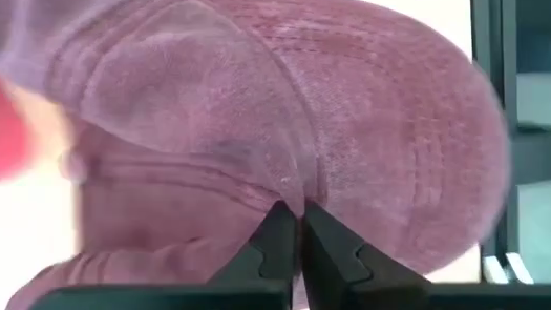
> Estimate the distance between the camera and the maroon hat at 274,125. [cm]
Approximately 11.2 cm.
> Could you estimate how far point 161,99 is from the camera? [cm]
Approximately 12.1 cm.
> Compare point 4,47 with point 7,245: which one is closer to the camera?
Point 4,47.
